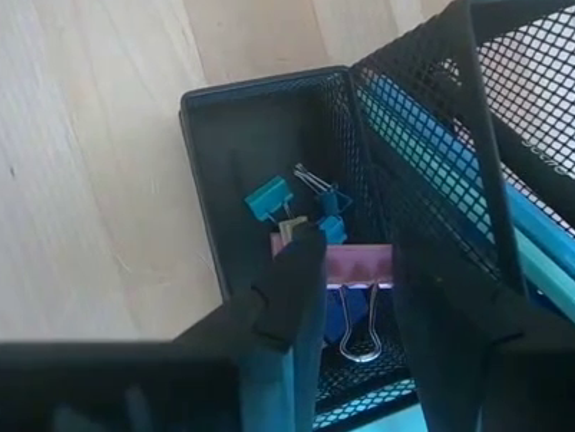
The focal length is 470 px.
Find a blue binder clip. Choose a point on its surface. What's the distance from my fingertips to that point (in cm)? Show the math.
Where the fingertips would meet: pixel (366, 257), depth ~ 10.9 cm
Blue binder clip: pixel (270, 198), depth ~ 17.2 cm
Ahead = object depth - fingertip depth = 17.2 - 10.9 = 6.3 cm
Right of the fingertips ~ -2.9 cm
Down from the fingertips ~ -1.1 cm
Distance = sqrt(ahead**2 + right**2 + down**2) = sqrt(6.3**2 + (-2.9)**2 + (-1.1)**2) = 7.0 cm
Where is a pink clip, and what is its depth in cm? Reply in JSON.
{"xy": [359, 263], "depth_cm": 10.4}
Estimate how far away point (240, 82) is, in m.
0.17
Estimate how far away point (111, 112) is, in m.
0.16
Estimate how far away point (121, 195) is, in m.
0.16
